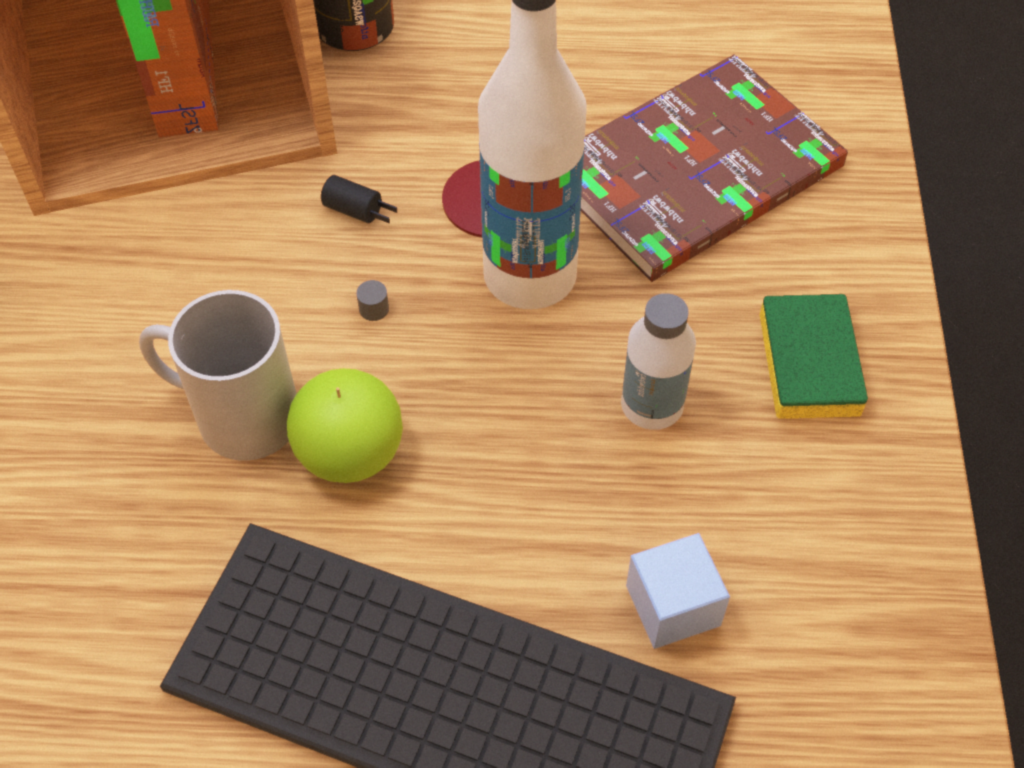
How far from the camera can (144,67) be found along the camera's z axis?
1.10 meters

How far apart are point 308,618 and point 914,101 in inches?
74.62

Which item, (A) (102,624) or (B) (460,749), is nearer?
(B) (460,749)

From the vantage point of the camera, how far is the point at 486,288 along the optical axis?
109.1 centimetres

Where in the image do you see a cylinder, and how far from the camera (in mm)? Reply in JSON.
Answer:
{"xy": [372, 300], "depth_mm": 1057}

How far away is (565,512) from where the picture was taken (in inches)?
38.49

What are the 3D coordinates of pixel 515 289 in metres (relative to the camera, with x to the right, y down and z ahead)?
(0.003, -0.074, 1.061)

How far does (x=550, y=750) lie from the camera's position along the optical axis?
0.86 m

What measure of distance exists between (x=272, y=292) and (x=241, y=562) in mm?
249

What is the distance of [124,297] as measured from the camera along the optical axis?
108.7 centimetres

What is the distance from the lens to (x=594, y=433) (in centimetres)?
101.5

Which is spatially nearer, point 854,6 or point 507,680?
point 507,680

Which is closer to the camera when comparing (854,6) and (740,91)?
(740,91)

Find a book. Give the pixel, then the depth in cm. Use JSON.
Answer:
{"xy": [700, 165], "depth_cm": 113.9}

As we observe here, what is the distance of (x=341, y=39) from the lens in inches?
48.32

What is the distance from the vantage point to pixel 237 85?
1.20m

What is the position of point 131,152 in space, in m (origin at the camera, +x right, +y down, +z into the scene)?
(-0.326, -0.198, 1.156)

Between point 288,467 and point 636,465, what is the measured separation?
25.7 cm

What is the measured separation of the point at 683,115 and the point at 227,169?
0.40 metres
